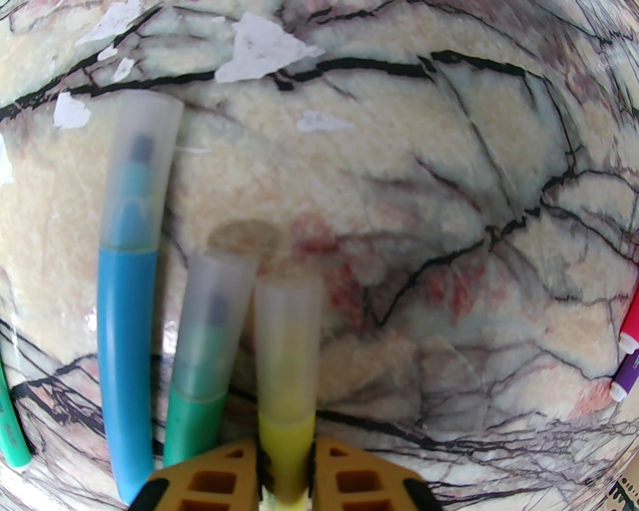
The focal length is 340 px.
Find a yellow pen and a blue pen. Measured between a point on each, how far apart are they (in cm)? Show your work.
Yellow pen: at (285, 429), depth: about 7.5 cm
Blue pen: at (125, 319), depth: about 7.2 cm
Difference across the image: about 4.7 cm
Depth difference = 7.5 - 7.2 = 0.3 cm
Straight-line distance = sqrt(difference across the image^2 + depth difference^2) = sqrt(4.7^2 + 0.3^2) = 4.7 cm
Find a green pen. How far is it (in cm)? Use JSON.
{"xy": [199, 409], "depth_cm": 7.7}
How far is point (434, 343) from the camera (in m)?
0.087
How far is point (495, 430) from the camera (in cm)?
9.6
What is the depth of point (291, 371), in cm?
7.3
